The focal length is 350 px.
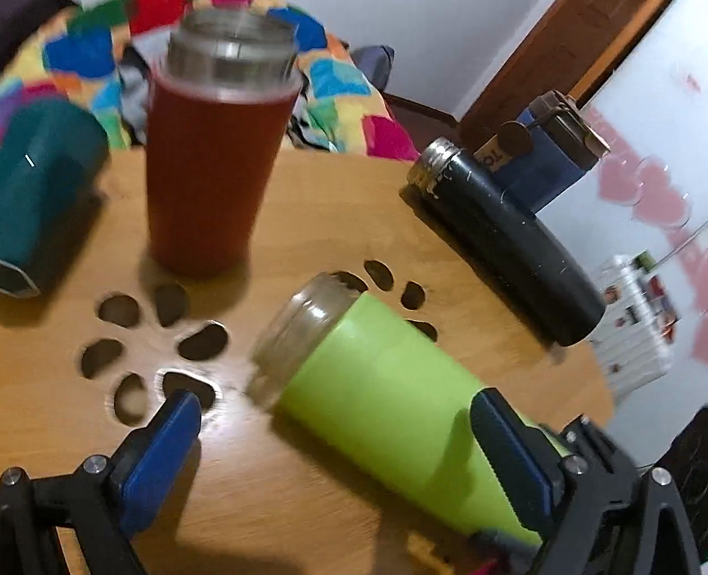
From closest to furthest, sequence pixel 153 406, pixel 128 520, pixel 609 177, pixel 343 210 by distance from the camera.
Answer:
pixel 128 520 < pixel 153 406 < pixel 343 210 < pixel 609 177

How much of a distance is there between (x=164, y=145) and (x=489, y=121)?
2.598 m

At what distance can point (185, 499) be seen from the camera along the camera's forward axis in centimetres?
11.3

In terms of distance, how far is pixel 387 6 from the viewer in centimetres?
143.8

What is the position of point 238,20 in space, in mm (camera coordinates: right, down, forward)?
(-41, -100, 94)

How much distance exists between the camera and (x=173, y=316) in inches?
6.18

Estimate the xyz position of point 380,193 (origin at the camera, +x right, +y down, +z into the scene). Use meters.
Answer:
(0.023, -0.082, 0.290)

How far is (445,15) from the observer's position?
1571 mm

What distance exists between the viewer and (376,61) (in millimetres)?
1553

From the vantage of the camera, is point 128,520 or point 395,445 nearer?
point 128,520

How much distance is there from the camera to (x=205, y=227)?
0.479 ft

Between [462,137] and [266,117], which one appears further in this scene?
[462,137]

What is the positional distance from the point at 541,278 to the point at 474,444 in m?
0.185

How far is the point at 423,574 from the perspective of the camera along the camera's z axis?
0.131 m

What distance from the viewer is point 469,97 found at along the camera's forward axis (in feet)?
7.482

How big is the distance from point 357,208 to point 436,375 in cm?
16.8

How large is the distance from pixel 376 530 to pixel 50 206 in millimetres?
222

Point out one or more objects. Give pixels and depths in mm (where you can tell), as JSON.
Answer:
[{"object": "teal cup", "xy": [33, 197]}, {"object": "round wooden table", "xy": [279, 539], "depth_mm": 119}, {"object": "blue carton", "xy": [550, 153], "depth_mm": 250}, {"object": "red cup", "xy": [219, 158], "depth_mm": 115}, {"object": "black cup", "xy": [504, 237], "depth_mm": 261}, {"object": "lime-green cup", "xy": [386, 416], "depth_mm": 123}]
